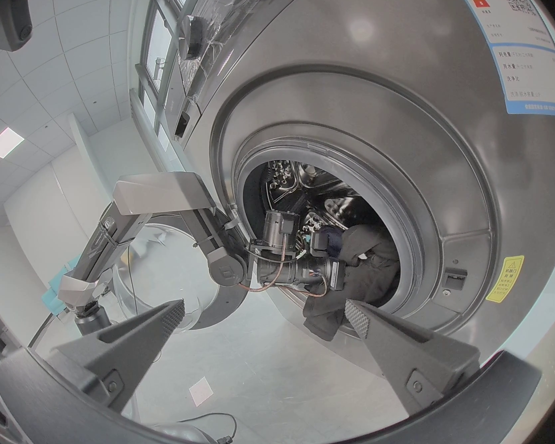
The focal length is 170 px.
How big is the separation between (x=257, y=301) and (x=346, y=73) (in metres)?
0.892

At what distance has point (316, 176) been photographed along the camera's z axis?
53.5cm

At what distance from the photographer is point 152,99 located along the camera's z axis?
183.8 cm

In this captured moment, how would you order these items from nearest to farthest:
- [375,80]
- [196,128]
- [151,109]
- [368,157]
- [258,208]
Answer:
[375,80] → [368,157] → [196,128] → [258,208] → [151,109]

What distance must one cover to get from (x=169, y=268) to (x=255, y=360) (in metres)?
0.472

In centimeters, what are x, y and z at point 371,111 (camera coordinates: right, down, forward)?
(6.6, -7.4, 9.9)

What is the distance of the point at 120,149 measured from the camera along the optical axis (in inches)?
100.41

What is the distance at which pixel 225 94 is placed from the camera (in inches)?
6.60

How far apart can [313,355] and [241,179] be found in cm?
59.1

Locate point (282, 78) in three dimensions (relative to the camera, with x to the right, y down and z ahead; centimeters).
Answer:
(0.6, -12.1, 12.1)

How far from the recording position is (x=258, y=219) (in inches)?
14.50

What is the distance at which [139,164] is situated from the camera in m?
2.815

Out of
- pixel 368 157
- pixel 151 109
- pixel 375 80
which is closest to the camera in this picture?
pixel 375 80

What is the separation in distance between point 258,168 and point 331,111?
151mm

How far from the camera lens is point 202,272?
40.1 centimetres

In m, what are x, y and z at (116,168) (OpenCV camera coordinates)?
(-3.242, -1.058, 2.539)

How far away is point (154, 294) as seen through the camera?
1.278 feet

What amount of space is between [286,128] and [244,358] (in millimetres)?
749

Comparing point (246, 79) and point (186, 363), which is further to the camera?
point (186, 363)

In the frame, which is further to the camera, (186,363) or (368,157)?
(186,363)

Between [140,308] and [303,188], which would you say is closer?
[140,308]

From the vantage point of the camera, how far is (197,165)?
36.4 cm

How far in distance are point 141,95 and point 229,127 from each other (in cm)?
362.1
